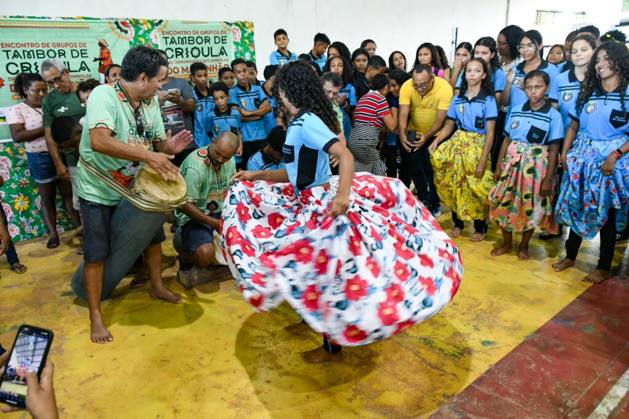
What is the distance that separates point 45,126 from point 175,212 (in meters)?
1.73

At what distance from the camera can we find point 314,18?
768cm

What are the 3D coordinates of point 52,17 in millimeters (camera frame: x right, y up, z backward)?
(-2684, 1966, -4973)

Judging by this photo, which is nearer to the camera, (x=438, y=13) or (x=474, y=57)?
(x=474, y=57)

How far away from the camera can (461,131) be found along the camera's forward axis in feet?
14.6

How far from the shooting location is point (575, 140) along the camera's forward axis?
12.4ft

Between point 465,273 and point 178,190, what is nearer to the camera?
point 178,190

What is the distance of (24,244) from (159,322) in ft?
8.18

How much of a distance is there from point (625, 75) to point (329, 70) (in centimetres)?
306

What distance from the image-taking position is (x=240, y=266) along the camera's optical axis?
2.40m

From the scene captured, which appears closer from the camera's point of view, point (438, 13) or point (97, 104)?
point (97, 104)

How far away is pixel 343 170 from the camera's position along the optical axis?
7.59 ft

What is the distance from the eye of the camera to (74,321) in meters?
3.37

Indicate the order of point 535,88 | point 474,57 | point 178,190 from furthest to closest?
1. point 474,57
2. point 535,88
3. point 178,190

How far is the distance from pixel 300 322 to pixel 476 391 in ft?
3.91

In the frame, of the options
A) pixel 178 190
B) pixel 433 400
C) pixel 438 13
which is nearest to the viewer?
pixel 433 400

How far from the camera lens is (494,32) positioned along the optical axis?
1123cm

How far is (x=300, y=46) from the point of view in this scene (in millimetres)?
7605

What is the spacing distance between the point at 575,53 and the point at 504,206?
1358 millimetres

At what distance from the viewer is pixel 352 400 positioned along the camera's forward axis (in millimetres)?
2518

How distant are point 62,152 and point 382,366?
3710 mm

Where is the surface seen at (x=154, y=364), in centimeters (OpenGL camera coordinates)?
(-95, -91, -287)

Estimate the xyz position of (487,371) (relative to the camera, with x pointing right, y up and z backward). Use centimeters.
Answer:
(96, -90, -270)
